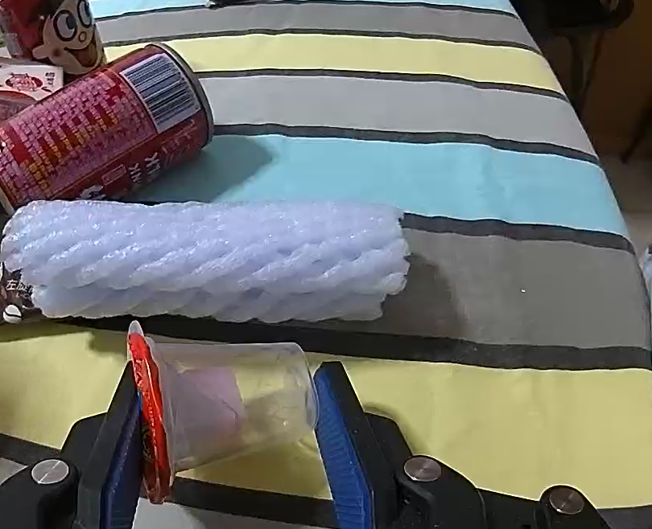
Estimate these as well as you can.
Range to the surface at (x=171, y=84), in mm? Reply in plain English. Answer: The surface at (x=171, y=84) has a depth from the camera of 164 millimetres.
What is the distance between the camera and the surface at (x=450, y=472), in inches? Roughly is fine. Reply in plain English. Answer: The surface at (x=450, y=472) lies at roughly 3 inches from the camera.
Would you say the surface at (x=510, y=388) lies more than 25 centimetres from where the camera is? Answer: No.
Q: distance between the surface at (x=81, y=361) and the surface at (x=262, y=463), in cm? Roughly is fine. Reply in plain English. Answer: The direct distance between the surface at (x=81, y=361) and the surface at (x=262, y=463) works out to 7 centimetres.
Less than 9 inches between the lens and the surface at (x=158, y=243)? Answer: Yes.
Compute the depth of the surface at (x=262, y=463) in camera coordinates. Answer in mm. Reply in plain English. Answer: In this image, the depth of the surface at (x=262, y=463) is roughly 122 millimetres.
